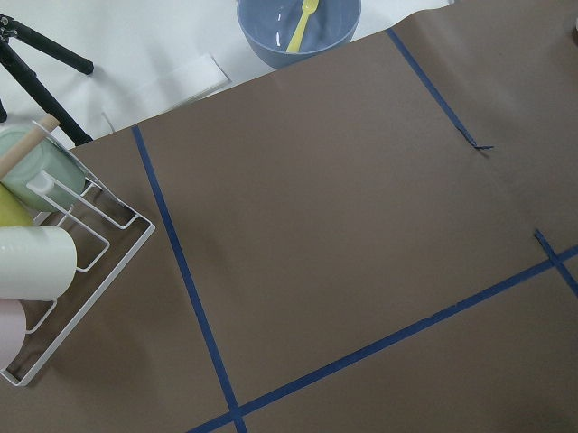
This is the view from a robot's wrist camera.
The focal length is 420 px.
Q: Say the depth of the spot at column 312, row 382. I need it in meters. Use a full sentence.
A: The range from the camera to the spot at column 312, row 382 is 0.448 meters.
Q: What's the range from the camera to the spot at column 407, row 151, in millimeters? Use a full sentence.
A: The range from the camera to the spot at column 407, row 151 is 547 millimeters.
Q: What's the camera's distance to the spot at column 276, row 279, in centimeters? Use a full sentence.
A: The camera sees the spot at column 276, row 279 at a depth of 49.2 centimeters.
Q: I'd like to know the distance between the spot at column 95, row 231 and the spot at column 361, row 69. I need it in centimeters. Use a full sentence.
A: The spot at column 95, row 231 and the spot at column 361, row 69 are 41.9 centimeters apart.
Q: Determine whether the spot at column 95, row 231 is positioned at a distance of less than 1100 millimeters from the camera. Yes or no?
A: Yes.
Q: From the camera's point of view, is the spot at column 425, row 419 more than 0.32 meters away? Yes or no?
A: Yes.
